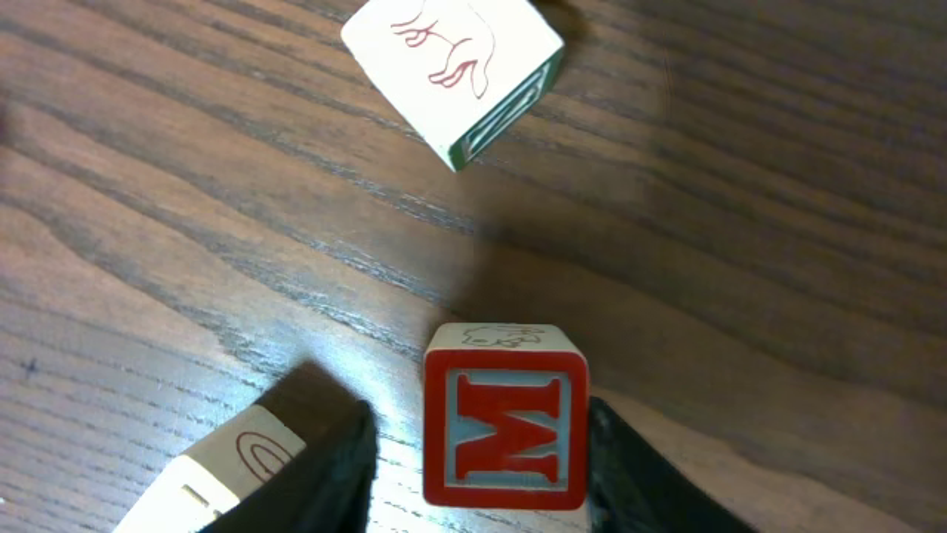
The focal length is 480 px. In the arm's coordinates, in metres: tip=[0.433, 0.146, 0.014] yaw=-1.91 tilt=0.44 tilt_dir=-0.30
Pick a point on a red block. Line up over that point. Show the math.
Red block: pixel (505, 369)
Going straight down, the gripper lands at: (468, 440)
Error right in the picture ≈ 0.006 m
Error up in the picture ≈ 0.016 m
Picture right, in the arm's axes = (cos(yaw), sin(yaw)) = (cos(-1.91), sin(-1.91)) = (-0.333, -0.943)
Picture up, in the arm's axes = (-sin(yaw), cos(yaw)) = (0.943, -0.333)
Move = error right × picture right + error up × picture up = 0.006 × (-0.333, -0.943) + 0.016 × (0.943, -0.333) = (0.013, -0.011) m
New position = tip + move = (0.433, 0.146) + (0.013, -0.011) = (0.446, 0.135) m
Length of the move = √(0.013² + (-0.011)²) = 0.017 m
Lined up already (within 0.02 m)? 0.017 < 0.02, so yes
